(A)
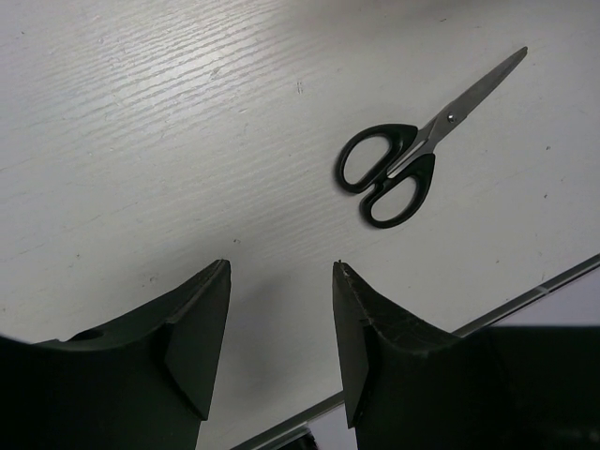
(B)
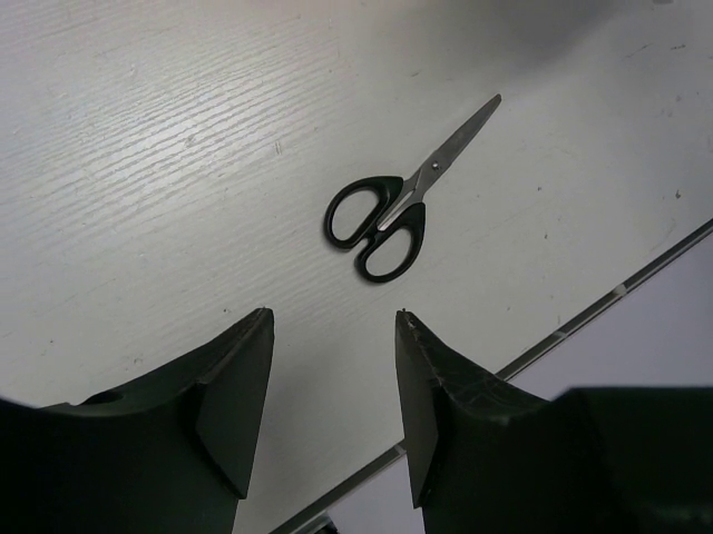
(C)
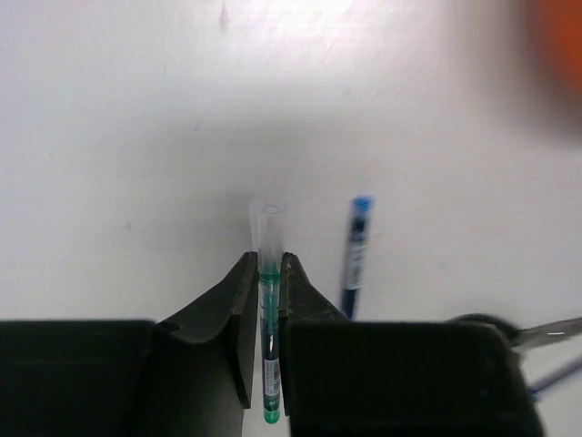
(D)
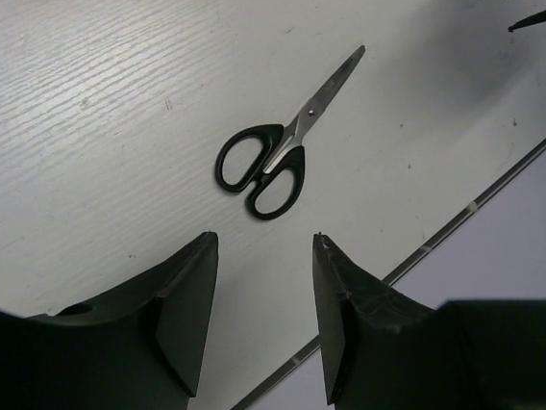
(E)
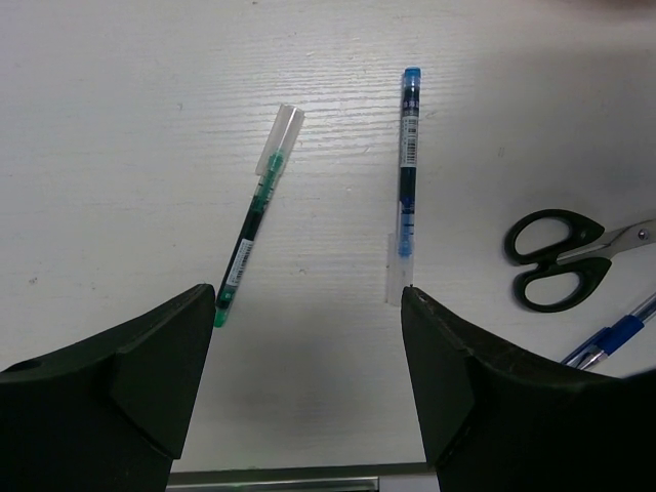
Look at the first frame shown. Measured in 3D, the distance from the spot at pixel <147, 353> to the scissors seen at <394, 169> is 0.200 m.
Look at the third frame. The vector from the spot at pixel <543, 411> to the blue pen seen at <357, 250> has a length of 0.216 m.
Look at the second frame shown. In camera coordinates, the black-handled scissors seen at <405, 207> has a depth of 0.278 m.
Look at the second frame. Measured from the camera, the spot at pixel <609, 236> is 0.336 m away.
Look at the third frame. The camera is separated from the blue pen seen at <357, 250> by 0.222 m.
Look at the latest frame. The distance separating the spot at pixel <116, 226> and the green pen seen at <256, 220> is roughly 0.089 m.
